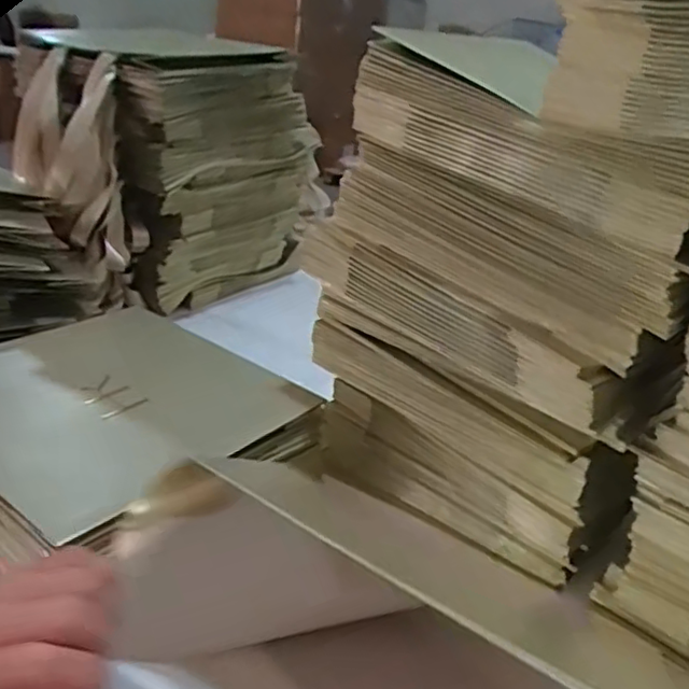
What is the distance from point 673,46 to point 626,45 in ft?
0.10

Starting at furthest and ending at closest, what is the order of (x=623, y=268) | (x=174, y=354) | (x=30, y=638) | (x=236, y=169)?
(x=236, y=169) → (x=174, y=354) → (x=623, y=268) → (x=30, y=638)

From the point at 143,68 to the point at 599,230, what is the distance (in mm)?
682

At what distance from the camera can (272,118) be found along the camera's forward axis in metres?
1.12

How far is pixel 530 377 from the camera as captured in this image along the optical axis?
50.9cm

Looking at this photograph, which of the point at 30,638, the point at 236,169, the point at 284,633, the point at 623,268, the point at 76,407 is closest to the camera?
the point at 30,638

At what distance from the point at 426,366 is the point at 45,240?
525mm

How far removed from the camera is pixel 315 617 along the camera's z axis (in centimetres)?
42.7

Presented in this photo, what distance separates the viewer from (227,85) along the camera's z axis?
1.01 metres

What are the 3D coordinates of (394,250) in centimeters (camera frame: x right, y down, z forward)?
(4.5, -8.5, 61.9)

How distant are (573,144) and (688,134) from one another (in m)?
0.08

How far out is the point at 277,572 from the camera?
40.3 cm

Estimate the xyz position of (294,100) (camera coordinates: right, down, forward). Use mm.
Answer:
(-83, -405, 1136)

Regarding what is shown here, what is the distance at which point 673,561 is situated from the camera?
1.759 ft

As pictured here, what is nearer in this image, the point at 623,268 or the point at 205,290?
the point at 623,268

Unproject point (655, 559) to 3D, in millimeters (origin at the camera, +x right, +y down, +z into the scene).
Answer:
(247, 171, 544)

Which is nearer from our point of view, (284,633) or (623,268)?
(284,633)

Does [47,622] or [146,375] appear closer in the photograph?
[47,622]

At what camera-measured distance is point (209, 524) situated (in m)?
0.38

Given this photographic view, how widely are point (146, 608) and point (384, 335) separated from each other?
1.091 feet

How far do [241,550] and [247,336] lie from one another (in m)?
0.73

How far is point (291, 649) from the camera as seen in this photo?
424mm

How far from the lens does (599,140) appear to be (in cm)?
48.0
